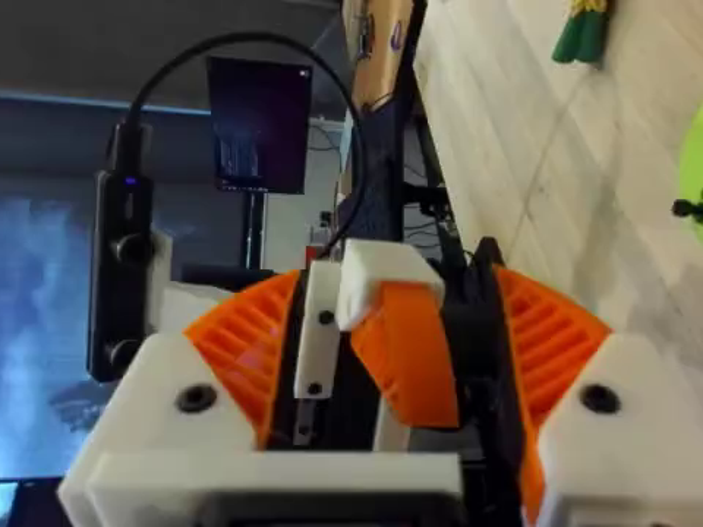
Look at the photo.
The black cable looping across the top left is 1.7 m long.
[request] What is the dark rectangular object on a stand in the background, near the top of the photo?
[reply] A monitor
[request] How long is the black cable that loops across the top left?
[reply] 1.7 m
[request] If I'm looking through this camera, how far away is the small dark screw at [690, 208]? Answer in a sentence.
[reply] As far as I can tell, the small dark screw at [690, 208] is 0.24 metres from the camera.
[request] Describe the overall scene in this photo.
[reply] A white and orange gripper fills the lower part of the view, with a black device and a looping black cable on the left. To the right is a pale wooden surface with a green and yellow object and part of a bright green item. A dark screen and a large bluish area are visible in the dim background.
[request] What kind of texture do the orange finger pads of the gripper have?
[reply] Parallel ridges or ribs
